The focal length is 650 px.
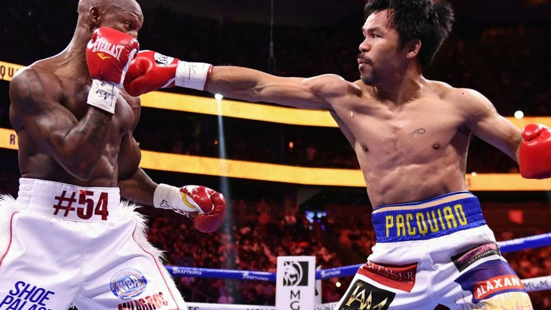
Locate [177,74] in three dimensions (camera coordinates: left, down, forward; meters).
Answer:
(0.32, -0.26, 2.12)

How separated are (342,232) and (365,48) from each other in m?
8.93

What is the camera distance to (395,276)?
78.9 inches

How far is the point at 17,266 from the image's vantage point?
2.05 metres

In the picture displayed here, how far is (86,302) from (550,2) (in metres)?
12.9

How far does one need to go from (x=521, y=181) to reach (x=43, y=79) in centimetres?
1111

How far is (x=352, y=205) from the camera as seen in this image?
39.6 ft

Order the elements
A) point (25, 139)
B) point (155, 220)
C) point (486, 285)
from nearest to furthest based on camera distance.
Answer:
point (486, 285)
point (25, 139)
point (155, 220)

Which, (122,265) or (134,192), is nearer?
(122,265)

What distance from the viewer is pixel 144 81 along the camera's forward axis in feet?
6.96

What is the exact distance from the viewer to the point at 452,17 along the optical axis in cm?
239

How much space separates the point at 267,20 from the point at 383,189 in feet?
37.2

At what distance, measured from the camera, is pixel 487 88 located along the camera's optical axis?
12497mm

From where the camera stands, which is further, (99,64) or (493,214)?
(493,214)

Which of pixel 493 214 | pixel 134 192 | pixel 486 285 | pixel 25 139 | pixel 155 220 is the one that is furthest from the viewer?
pixel 493 214

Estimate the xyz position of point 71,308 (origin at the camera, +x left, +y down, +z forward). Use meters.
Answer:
(0.95, 0.72, 3.03)

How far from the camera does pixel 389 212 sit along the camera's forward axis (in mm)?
2069

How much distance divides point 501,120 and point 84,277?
1.45 meters

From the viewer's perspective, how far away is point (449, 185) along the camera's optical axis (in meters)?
2.06

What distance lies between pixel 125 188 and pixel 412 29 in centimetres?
131

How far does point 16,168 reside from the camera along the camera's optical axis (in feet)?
31.8

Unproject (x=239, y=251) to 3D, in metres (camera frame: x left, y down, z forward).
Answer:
(0.55, 1.46, 9.80)

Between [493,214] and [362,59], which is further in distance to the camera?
[493,214]
